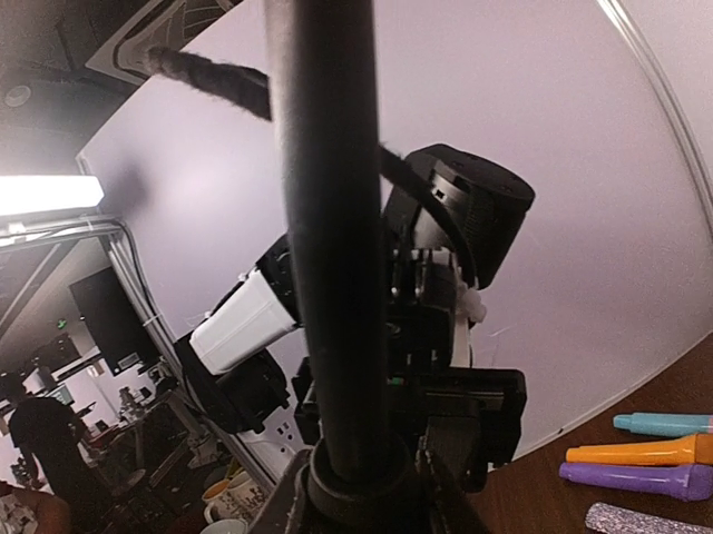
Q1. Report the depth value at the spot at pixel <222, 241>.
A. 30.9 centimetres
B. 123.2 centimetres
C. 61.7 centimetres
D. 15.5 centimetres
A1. C

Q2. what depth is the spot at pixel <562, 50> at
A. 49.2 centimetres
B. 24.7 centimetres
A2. A

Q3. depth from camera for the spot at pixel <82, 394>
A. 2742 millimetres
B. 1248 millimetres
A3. A

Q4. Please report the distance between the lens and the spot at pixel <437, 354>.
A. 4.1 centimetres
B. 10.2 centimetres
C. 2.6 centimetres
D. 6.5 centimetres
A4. B

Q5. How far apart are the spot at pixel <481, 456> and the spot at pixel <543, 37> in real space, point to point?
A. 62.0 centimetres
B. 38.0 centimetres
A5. A

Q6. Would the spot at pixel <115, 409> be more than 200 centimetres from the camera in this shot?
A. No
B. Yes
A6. B

